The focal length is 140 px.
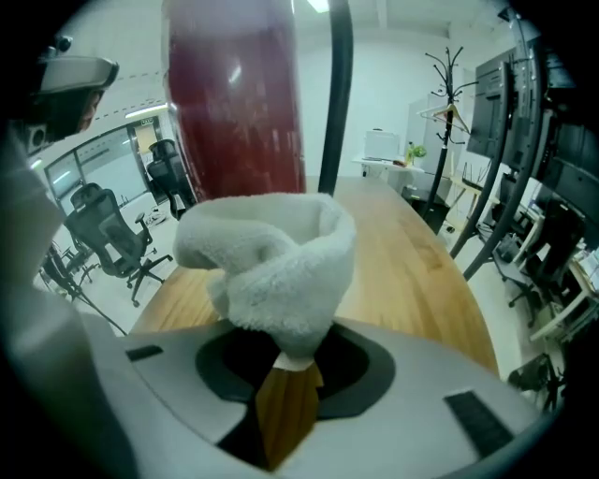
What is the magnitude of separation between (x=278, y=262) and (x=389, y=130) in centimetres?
235.3

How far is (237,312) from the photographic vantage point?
0.062 metres

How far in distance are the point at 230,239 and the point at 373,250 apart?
0.265 meters

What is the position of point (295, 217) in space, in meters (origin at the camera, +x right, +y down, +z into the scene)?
(-0.001, -0.011, 0.077)

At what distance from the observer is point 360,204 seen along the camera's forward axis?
411 mm

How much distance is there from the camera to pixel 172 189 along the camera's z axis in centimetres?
102.9

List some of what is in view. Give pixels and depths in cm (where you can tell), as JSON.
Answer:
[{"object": "red cylinder", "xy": [235, 104]}, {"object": "cloth", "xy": [272, 267], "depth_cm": 6.0}]

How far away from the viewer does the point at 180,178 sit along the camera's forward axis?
39.97 inches

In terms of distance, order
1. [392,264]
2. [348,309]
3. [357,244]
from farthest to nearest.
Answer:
[357,244] → [392,264] → [348,309]

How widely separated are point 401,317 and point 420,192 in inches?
63.71

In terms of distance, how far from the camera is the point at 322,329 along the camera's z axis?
0.069m

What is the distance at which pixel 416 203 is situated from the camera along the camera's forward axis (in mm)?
1075

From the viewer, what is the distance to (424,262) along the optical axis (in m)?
0.214

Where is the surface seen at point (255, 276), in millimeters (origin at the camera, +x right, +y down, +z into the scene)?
(-19, 17, 60)

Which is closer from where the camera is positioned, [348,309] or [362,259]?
[348,309]

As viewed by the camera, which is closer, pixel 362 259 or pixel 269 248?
pixel 269 248

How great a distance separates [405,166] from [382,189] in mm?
682

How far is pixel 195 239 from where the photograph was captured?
0.060 metres
